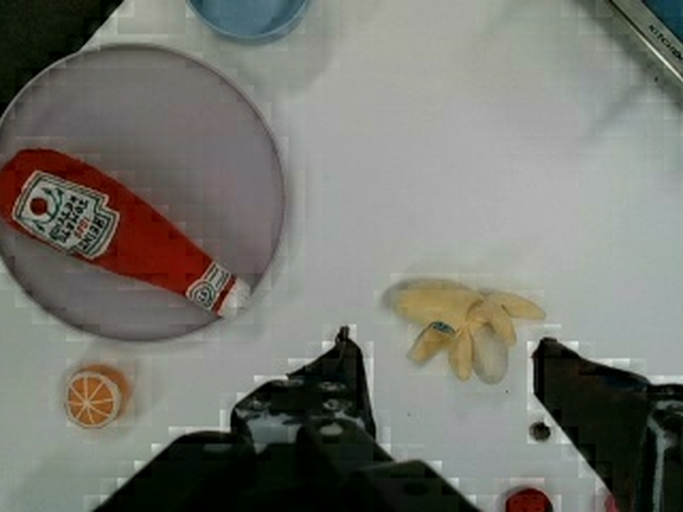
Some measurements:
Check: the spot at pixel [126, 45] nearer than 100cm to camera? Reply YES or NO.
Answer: YES
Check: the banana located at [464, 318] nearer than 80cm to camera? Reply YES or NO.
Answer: YES
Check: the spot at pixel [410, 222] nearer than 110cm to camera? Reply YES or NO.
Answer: YES
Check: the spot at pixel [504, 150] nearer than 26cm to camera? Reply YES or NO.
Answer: NO
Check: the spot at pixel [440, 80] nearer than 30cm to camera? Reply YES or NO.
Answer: NO
